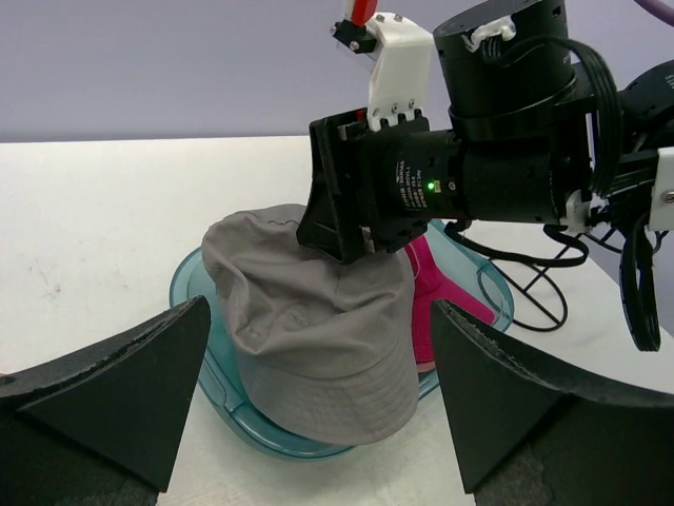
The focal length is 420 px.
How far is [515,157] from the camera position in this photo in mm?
208

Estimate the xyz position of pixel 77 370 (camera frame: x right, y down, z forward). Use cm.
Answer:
(-5.1, 2.2, 8.1)

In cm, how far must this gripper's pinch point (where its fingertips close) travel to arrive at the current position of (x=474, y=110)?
12.5

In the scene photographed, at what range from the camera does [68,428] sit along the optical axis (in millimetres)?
71

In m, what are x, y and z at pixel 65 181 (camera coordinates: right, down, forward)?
(-0.365, -0.103, 0.556)

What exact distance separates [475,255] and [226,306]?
0.330m

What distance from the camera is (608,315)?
64.4cm

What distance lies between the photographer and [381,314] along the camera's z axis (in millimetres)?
315

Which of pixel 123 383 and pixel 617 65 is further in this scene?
pixel 617 65

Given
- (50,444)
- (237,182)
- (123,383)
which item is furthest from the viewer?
(237,182)

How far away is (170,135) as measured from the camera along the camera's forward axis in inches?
26.78

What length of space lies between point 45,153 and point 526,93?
2.106 ft

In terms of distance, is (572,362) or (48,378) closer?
(48,378)

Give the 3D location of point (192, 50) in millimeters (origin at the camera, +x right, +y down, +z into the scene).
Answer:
(-208, -303, 600)

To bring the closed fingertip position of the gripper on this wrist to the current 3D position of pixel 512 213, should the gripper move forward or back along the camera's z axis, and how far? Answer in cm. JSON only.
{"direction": "forward", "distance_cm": 6.9}

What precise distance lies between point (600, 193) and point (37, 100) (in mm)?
680

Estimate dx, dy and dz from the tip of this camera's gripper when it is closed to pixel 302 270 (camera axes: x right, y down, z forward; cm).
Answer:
(-2.2, -0.7, 19.5)

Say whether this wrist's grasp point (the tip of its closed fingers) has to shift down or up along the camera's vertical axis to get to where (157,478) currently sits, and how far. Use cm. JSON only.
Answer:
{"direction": "down", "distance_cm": 4.0}

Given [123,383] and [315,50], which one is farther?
[315,50]

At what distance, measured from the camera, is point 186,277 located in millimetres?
398

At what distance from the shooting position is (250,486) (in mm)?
364

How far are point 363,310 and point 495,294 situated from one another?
254mm

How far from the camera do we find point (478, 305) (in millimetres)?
469

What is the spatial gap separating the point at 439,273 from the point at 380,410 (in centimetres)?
21.1

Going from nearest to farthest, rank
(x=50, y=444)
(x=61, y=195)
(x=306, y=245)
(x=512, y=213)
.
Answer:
(x=50, y=444), (x=512, y=213), (x=306, y=245), (x=61, y=195)

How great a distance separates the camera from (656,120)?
0.183 meters

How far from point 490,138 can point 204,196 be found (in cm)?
47.8
